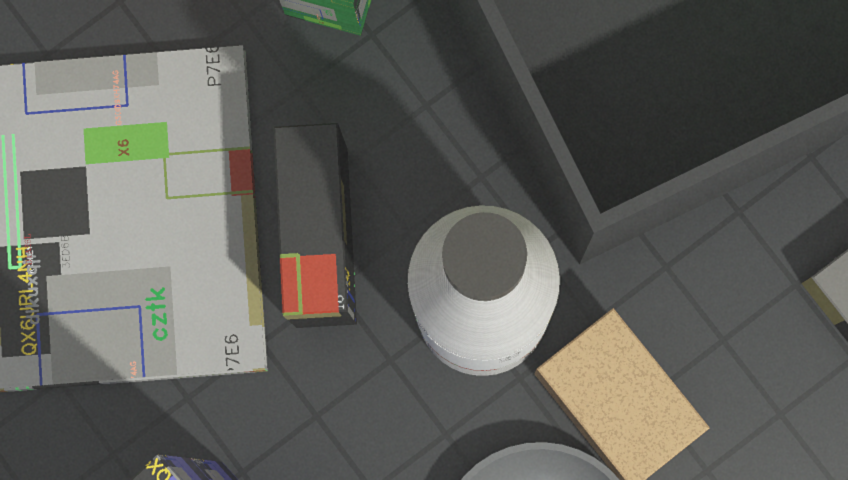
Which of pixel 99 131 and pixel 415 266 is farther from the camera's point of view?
pixel 99 131

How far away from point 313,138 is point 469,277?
18.9cm

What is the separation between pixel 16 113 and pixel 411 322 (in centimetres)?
20.6

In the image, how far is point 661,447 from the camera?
3.013 ft

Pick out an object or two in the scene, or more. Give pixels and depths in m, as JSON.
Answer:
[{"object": "bottle", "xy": [483, 289], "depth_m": 0.740}]

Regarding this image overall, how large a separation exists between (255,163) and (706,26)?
0.719 feet

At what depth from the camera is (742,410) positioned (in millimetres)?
962

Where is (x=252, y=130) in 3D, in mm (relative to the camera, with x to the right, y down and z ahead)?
(-80, -51, 983)

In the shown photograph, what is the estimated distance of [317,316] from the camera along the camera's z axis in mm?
916

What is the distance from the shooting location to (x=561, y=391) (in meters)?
0.922

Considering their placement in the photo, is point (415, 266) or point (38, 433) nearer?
point (415, 266)

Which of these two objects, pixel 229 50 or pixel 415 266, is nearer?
pixel 415 266

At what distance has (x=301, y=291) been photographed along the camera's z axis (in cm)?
90.2

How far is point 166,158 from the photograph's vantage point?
0.970m

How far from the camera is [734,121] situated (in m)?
0.975

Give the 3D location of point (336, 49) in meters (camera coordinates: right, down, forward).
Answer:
(-0.041, -0.089, 0.987)

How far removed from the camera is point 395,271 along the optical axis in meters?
0.974

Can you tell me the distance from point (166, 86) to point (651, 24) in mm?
227
